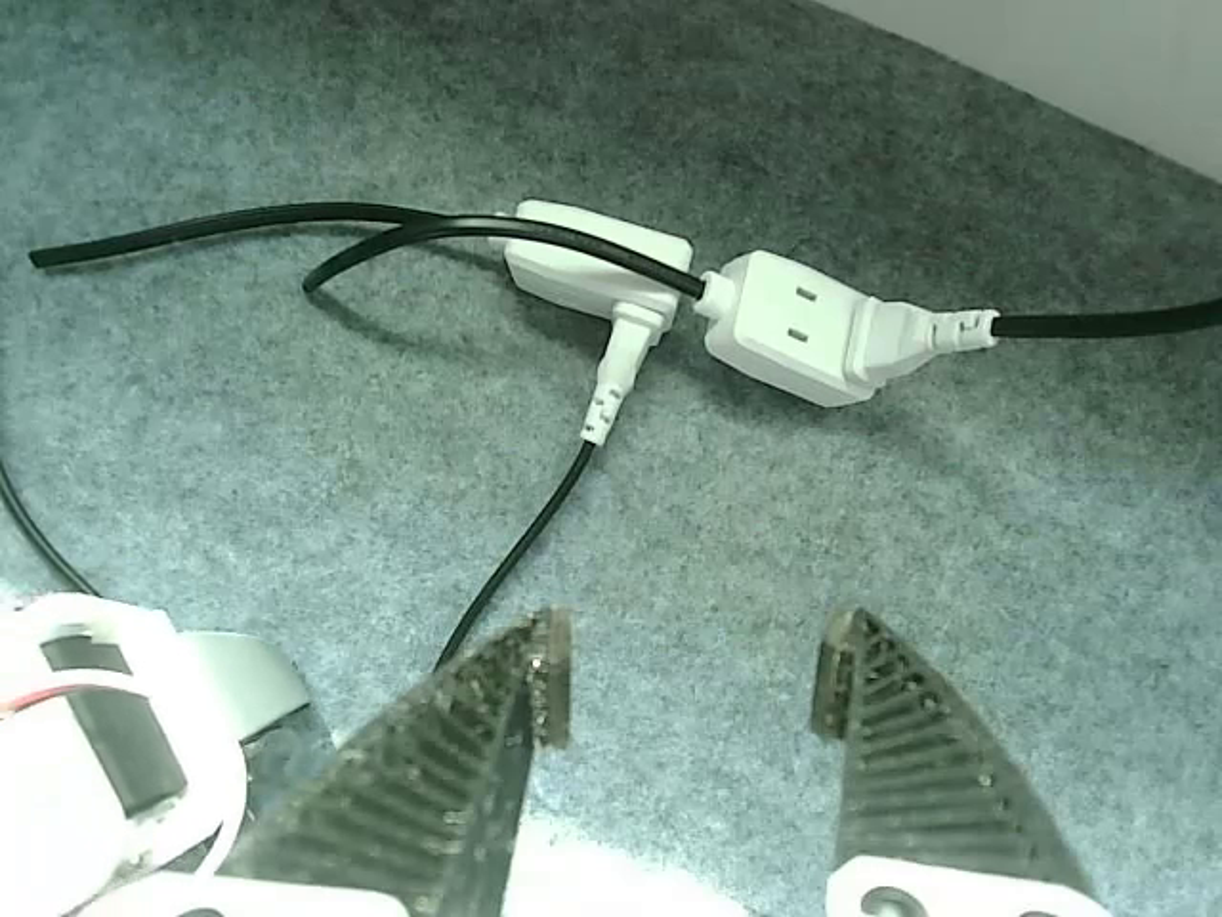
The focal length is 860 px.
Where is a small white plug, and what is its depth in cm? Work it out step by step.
Location: (795, 329)
Edge pixels: (824, 406), (854, 289)
Apparent size = sqrt((854 - 824)**2 + (406 - 289)**2) = 121 px
Physical size ~ 3.3 cm
Distance from the camera = focal length * physical size / apparent size = 860 * 3.3 / 121 = 23.5 cm
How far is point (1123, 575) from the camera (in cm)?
25.5
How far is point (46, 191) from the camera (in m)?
0.247
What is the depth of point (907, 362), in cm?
22.5
